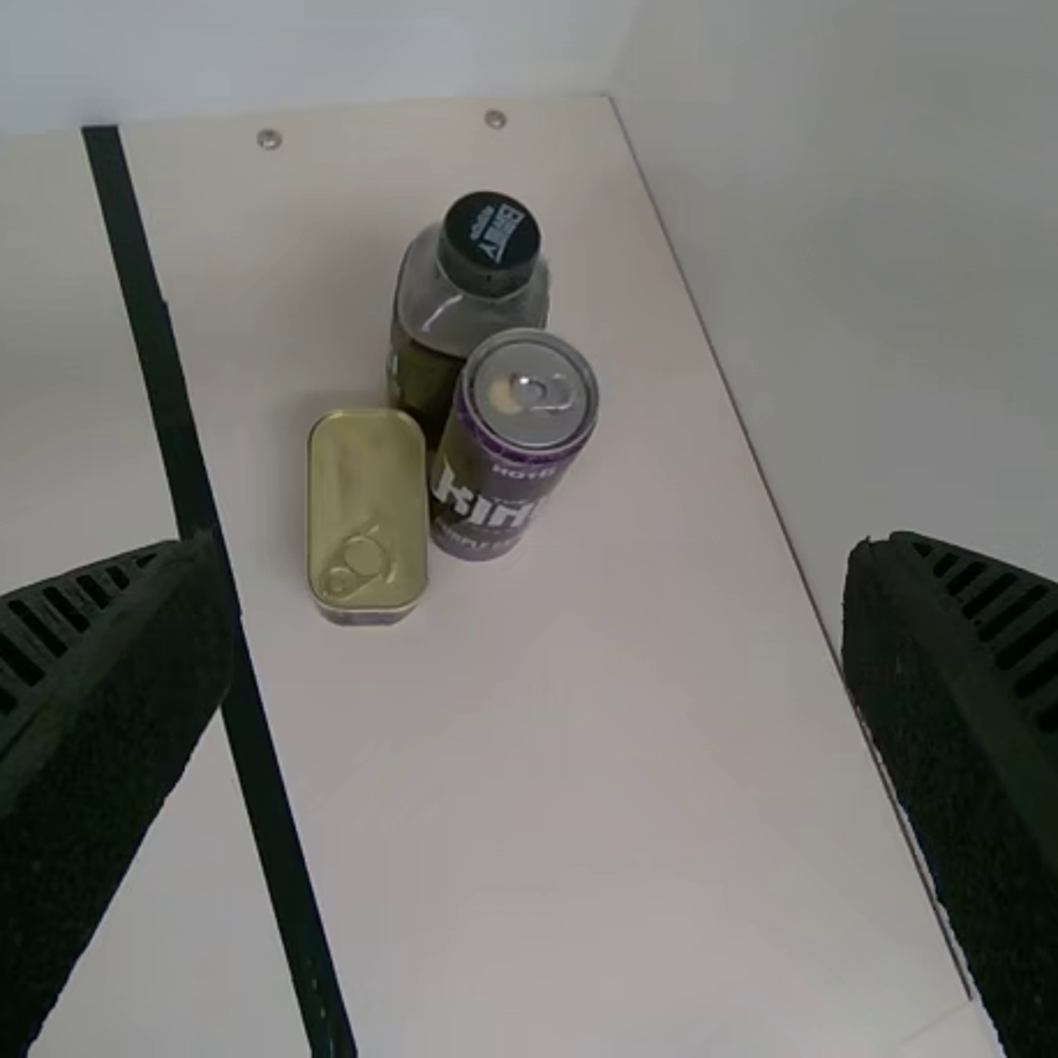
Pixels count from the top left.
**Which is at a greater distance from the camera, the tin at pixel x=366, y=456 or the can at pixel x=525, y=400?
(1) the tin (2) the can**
(1)

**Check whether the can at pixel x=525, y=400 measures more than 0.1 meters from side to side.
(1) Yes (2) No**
(2)

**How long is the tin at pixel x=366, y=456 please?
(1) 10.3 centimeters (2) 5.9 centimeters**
(1)

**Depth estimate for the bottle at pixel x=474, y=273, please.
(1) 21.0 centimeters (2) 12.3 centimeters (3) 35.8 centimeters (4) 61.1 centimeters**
(3)

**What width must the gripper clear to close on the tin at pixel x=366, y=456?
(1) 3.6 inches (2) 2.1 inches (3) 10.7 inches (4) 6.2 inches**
(2)

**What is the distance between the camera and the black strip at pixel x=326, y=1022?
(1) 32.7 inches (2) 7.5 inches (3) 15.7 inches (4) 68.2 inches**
(3)

